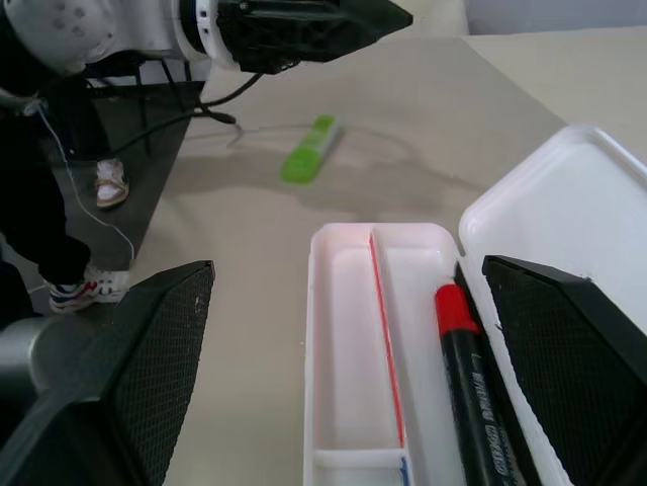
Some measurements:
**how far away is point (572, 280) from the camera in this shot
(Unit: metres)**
0.076 metres, roughly.

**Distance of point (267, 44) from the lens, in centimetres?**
22.2 centimetres or so.

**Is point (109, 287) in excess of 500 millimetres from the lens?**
yes

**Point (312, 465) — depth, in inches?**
Roughly 6.4 inches.

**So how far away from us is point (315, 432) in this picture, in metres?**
That's 0.173 metres.

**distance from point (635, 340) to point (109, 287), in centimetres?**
About 124.0 centimetres.

